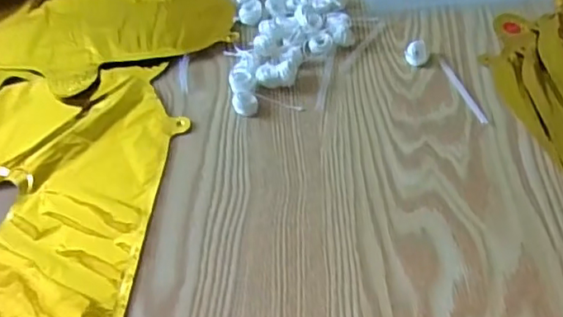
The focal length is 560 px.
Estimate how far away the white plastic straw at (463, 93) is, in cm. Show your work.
Opposite edges: (437, 56), (485, 124)
Actual size ≈ 6.9 cm
Apparent size = √((485 − 437)² + (124 − 56)²) = 83 px
Depth = focal length × actual size ÷ apparent size = 560 × 6.9 ÷ 83 = 46.6 cm
